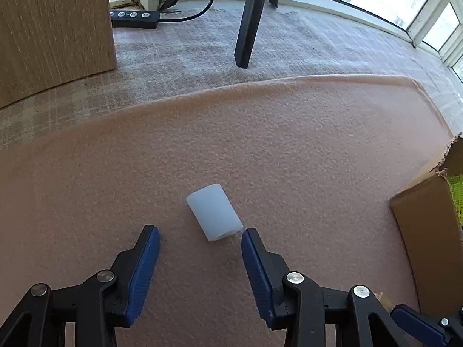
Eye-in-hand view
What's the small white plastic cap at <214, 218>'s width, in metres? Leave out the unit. 0.021
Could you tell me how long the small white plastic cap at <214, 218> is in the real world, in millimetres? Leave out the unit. 29
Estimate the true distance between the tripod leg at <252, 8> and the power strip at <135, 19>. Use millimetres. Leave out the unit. 124
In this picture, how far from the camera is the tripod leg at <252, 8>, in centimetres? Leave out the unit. 16.5
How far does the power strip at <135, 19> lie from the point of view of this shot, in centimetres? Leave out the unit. 20.5
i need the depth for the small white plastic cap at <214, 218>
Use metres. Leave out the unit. 0.122
